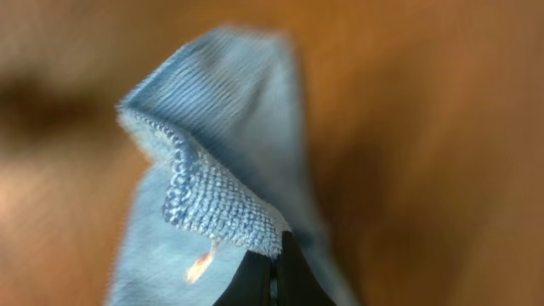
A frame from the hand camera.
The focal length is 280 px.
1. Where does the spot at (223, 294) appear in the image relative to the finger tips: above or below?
below
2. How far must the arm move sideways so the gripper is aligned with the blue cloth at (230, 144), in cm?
left 2.5
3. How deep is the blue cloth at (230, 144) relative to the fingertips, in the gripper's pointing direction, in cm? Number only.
8.7
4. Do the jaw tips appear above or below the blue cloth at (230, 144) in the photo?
below
